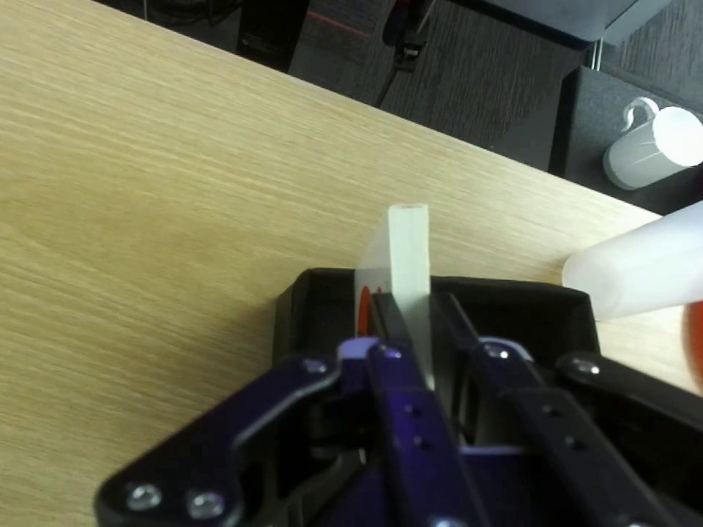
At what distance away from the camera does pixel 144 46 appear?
1.117 feet

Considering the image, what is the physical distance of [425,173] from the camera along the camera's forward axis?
1.239 ft

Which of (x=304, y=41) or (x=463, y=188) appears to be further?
(x=304, y=41)

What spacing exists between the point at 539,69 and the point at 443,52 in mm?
286

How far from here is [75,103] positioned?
1.043 ft

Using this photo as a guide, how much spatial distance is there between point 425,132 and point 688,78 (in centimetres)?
170.9

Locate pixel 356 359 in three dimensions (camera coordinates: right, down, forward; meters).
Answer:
(0.001, 0.024, 0.135)

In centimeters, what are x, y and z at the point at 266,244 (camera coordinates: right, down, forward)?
(-5.3, -1.2, 33.2)

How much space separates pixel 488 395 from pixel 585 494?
0.133 feet

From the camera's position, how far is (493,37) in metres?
1.513

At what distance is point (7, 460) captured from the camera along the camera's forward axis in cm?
26.4

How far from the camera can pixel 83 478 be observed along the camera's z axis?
0.273 m

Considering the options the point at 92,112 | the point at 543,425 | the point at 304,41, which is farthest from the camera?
the point at 304,41

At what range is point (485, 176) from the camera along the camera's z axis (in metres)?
0.392

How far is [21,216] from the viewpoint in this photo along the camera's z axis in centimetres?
29.3

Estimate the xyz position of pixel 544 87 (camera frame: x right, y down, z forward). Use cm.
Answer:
(52.8, -48.4, 151.5)

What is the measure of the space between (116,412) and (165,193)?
130 mm

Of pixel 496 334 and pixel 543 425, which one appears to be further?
pixel 496 334

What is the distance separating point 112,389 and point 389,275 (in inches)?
7.68

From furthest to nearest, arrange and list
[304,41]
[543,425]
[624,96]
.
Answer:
[304,41] > [624,96] > [543,425]

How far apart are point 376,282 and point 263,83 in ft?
0.731

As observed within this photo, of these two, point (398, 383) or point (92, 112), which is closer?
point (398, 383)

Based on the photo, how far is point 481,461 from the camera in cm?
9.5
